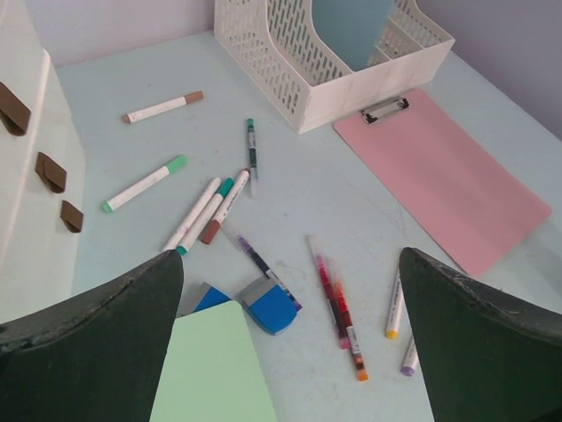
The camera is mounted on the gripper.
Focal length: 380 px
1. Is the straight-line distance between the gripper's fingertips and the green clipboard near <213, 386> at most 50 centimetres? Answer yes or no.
yes
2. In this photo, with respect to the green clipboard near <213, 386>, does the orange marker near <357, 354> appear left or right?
right
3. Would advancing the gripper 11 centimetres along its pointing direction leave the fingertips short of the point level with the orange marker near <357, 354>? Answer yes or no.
no
